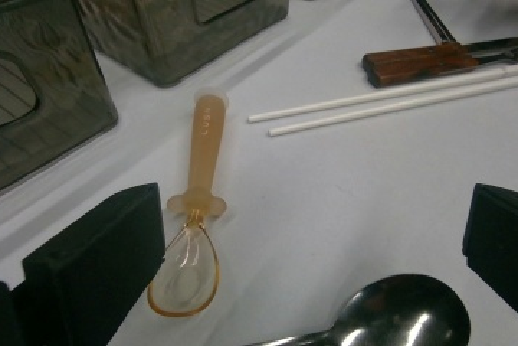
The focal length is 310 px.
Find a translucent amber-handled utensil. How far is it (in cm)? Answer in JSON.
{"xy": [182, 291], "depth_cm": 13.3}
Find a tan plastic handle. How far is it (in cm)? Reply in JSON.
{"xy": [196, 202], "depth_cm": 14.7}
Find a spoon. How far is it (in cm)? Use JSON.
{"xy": [406, 312], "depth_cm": 11.9}
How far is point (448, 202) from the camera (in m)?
0.174
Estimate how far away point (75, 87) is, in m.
0.155
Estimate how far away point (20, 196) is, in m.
0.153
